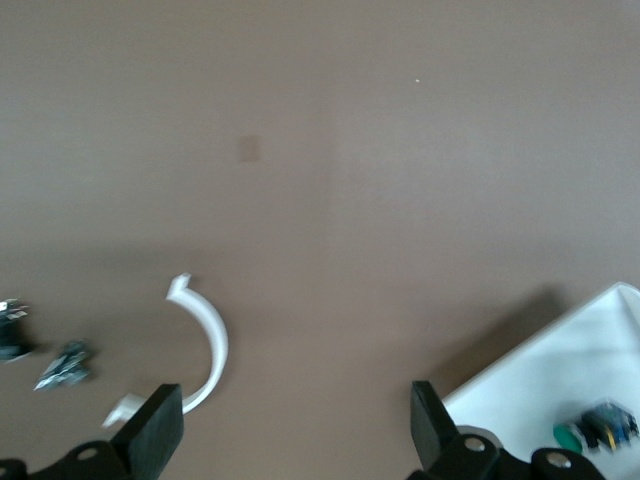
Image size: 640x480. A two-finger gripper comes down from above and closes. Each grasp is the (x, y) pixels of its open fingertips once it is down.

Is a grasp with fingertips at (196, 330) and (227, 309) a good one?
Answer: Yes

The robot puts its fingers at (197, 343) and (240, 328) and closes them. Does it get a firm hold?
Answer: Yes

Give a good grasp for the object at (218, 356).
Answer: [[207, 346], [231, 338]]

